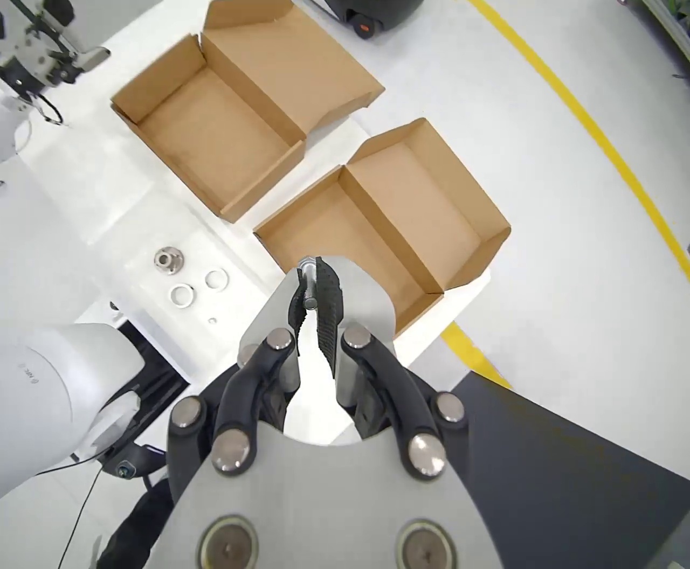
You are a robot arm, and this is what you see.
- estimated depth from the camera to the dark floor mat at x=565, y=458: 66.6 centimeters.
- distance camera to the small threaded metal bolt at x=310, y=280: 12.5 centimeters.
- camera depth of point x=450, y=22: 134.3 centimeters.
